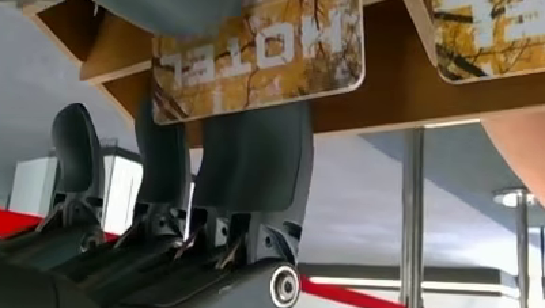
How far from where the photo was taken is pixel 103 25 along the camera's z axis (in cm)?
16.8

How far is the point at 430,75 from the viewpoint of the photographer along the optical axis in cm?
13.2

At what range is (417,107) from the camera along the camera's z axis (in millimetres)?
130

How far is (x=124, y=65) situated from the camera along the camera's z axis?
15.2cm

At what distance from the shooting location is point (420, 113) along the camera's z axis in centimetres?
13.0
